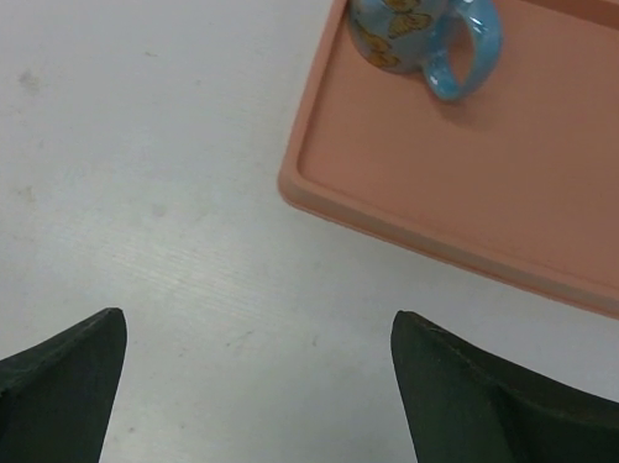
how far the mug at x=407, y=11 from gripper fingers
(Unit: millimetres) Tell me briefly. Close to 257 millimeters.
How far ahead of your fingertips is the handle at x=472, y=3, counting only the way the gripper faces? (Unit: millimetres) Tell me briefly. 221 millimeters forward.
So is the handle at x=472, y=3 left of the fingers, or right of them? Answer in a sentence. The answer is right.
